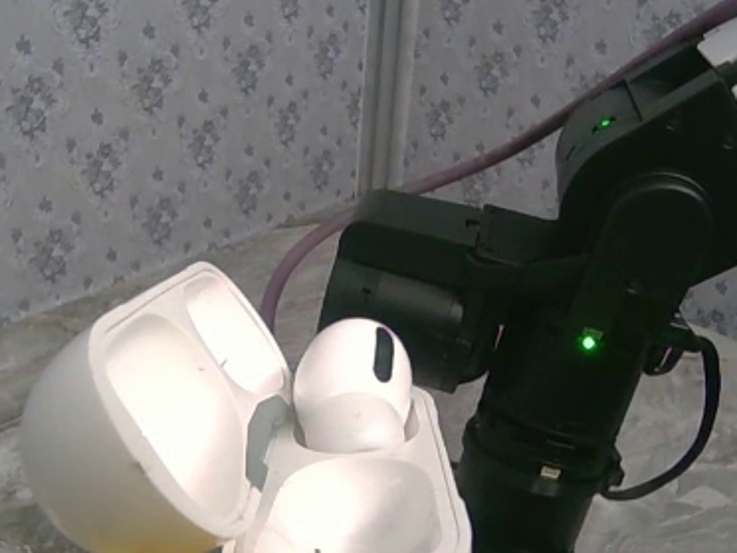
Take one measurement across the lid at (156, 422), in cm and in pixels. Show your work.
True span: about 2.1 cm
Endpoints: (92, 325), (233, 536)
Span in pixels = sqrt((233 - 92)^2 + (536 - 325)^2) = 254 px
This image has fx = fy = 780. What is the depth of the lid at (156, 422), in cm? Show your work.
Distance from the camera = focal length * true span / span in pixels = 780 * 2.1 / 254 = 6.4 cm
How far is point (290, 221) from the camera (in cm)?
88.4
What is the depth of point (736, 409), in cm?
59.4
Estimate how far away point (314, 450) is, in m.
0.087
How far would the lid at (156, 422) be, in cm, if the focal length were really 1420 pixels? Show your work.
Distance from the camera = focal length * true span / span in pixels = 1420 * 2.1 / 254 = 11.7 cm
